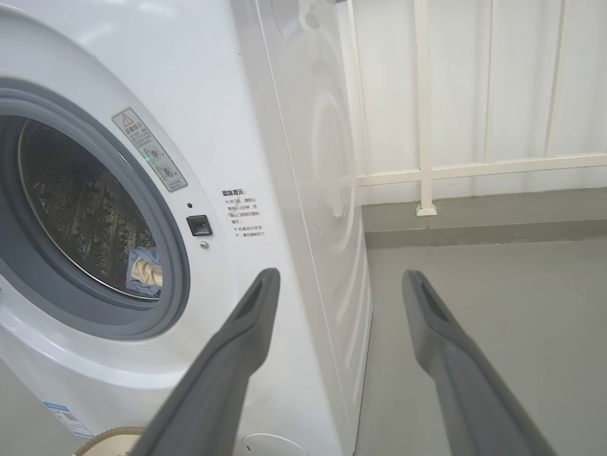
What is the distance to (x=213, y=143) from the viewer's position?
0.250 meters

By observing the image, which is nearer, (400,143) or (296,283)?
(296,283)

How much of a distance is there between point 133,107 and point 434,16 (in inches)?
34.95

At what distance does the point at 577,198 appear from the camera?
2.968 ft

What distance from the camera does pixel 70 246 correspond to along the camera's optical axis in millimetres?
517

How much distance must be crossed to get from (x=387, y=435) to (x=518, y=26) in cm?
103.5

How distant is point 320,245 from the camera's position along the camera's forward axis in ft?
1.178

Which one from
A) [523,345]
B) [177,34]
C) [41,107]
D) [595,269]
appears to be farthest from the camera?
[595,269]

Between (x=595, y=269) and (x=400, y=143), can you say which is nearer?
(x=595, y=269)

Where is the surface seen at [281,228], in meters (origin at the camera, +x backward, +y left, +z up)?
(-0.272, 0.019, -0.001)

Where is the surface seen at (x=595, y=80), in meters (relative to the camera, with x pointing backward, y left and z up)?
(-0.764, -0.823, 0.419)

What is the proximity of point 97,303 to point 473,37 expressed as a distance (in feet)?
3.500

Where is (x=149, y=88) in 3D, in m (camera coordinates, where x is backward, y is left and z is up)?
(-0.242, 0.118, 0.108)

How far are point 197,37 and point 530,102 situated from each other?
99.3 cm

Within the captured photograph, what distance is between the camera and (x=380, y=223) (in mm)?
1028

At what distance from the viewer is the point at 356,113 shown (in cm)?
96.4

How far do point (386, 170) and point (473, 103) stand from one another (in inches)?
12.92

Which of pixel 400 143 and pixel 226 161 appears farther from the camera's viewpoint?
pixel 400 143

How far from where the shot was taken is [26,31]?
0.257 meters

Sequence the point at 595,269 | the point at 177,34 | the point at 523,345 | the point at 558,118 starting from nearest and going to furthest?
the point at 177,34, the point at 523,345, the point at 595,269, the point at 558,118

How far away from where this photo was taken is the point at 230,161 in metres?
0.253

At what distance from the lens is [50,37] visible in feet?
0.832

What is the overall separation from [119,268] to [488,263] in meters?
0.891
